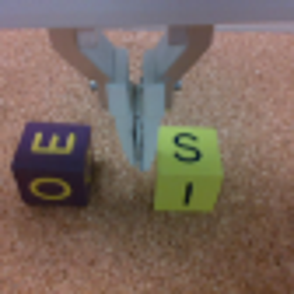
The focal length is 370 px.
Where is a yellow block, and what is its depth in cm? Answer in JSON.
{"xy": [190, 173], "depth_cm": 18.6}
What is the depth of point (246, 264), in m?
0.189
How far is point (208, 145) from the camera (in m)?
0.199
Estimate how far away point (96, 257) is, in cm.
18.9
